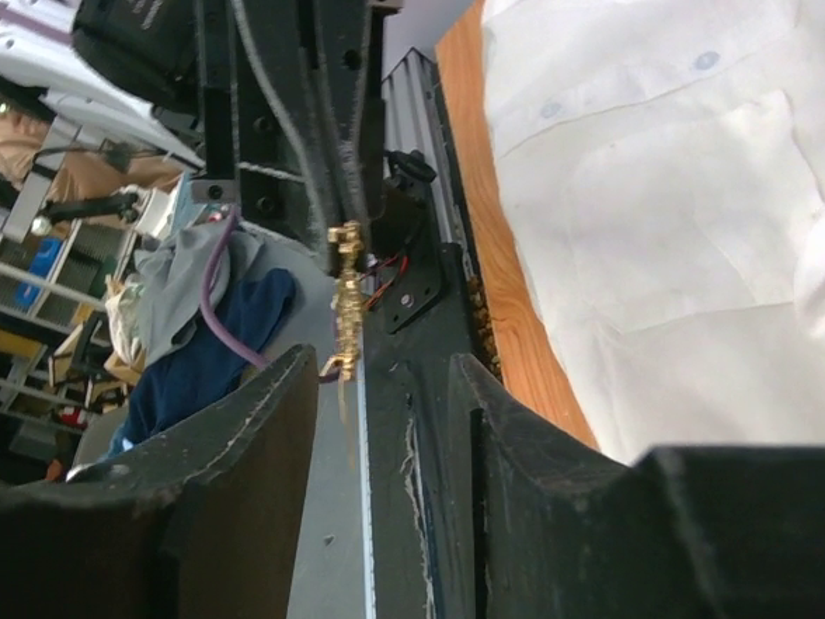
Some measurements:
Question: How far are the pincers' tips from the white garment at (x=702, y=77)? I need it in cm. Round it.
Answer: Roughly 27 centimetres.

